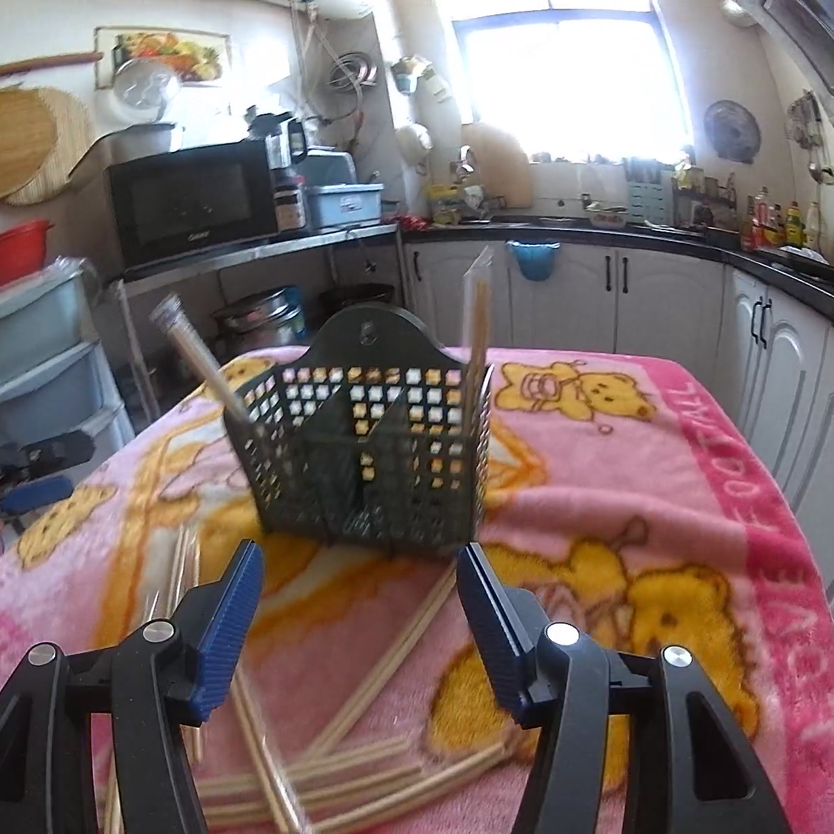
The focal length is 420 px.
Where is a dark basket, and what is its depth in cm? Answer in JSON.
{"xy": [365, 450], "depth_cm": 25.0}
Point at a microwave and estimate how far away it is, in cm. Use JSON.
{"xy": [138, 216], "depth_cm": 70.4}
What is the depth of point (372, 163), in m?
1.634
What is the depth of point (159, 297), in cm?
115.2
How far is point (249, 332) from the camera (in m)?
1.078
